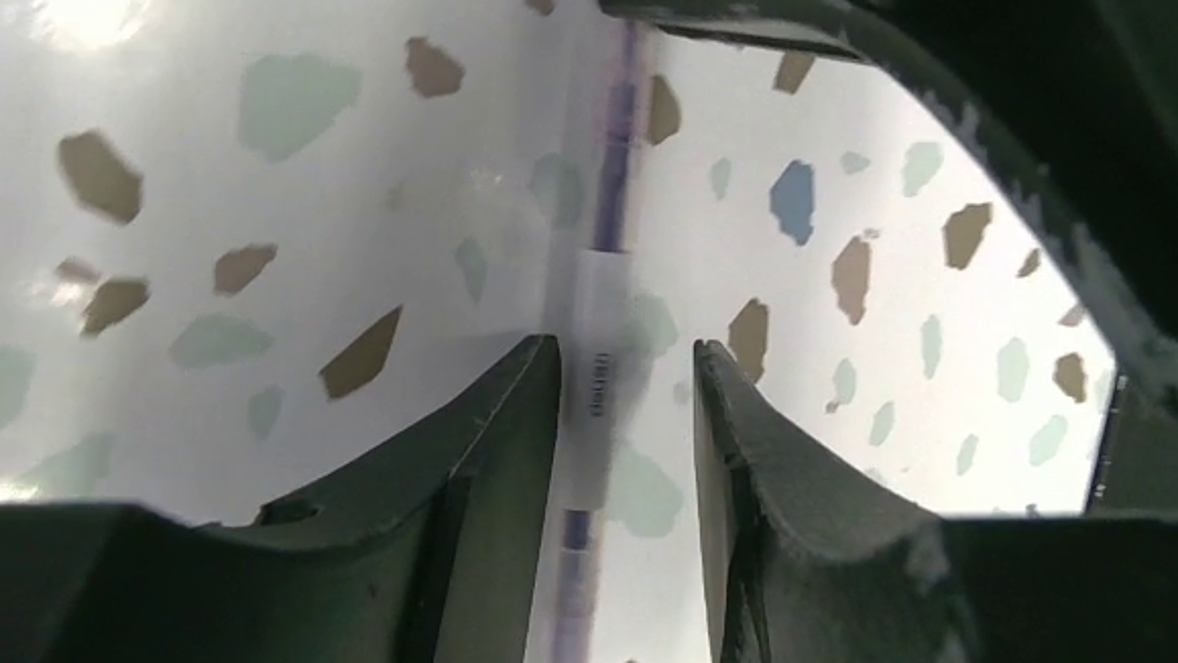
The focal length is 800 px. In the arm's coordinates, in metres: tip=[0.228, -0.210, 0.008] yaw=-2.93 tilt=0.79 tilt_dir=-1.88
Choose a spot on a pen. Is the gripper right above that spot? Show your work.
Pen: at (605, 320)
Spot straight below the gripper: (597, 338)
Gap right in the image: about 0.002 m
Gap up in the image: about 0.004 m
Image right, in the arm's axes = (cos(yaw), sin(yaw)) = (cos(-2.93), sin(-2.93)) = (-0.978, -0.210)
Image up, in the arm's axes = (-sin(yaw), cos(yaw)) = (0.210, -0.978)
Move = gap right * image right + gap up * image up = 0.002 * (-0.978, -0.210) + 0.004 * (0.210, -0.978) = (-0.001, -0.004) m
Target = tip + move = (0.228, -0.210) + (-0.001, -0.004) = (0.227, -0.214) m
Distance to move = sqrt((-0.001)^2 + (-0.004)^2) = 0.004 m
Lined up (within 0.02 m)? 0.004 < 0.02, so yes
